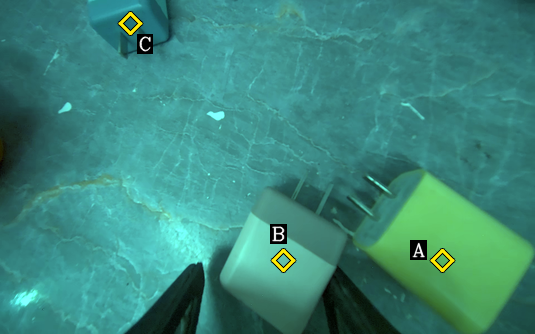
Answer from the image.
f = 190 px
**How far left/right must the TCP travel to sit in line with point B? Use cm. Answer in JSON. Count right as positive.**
{"right_cm": 0.8}

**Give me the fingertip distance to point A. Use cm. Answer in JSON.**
{"value_cm": 7.4}

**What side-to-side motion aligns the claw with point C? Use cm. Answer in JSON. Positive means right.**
{"right_cm": -8.5}

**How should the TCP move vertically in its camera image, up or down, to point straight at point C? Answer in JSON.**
{"value": "up"}

